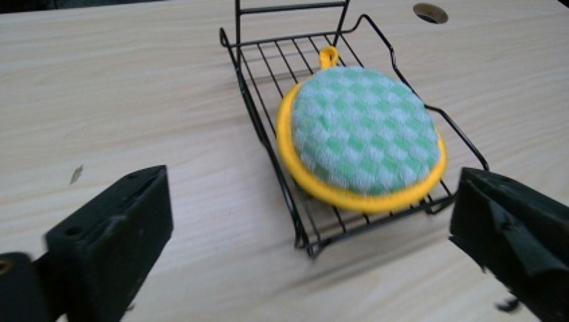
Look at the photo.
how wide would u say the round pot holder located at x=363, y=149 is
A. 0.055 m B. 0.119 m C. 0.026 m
B.
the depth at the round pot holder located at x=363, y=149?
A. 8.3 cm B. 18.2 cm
B.
